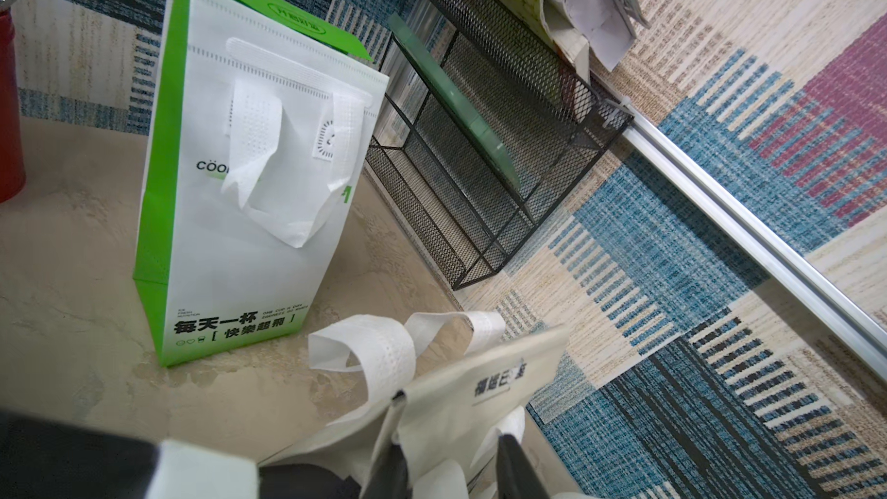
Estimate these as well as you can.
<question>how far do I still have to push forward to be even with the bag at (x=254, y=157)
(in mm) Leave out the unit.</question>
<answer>146</answer>
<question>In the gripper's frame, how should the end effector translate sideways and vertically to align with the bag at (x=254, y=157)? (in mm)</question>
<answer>left 125; up 57</answer>
